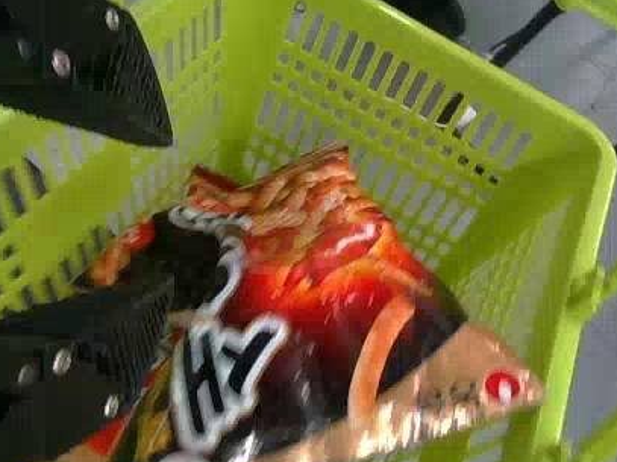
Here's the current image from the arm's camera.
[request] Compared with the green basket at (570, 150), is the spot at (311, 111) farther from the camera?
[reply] yes
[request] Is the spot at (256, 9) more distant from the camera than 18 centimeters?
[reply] yes
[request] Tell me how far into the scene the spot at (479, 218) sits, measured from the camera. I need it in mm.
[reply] 427 millimeters
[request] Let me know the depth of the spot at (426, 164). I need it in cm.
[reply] 42.6 centimeters
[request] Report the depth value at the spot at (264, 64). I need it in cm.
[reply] 42.4 centimeters
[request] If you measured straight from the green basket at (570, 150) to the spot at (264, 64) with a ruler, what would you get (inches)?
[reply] 8.5 inches
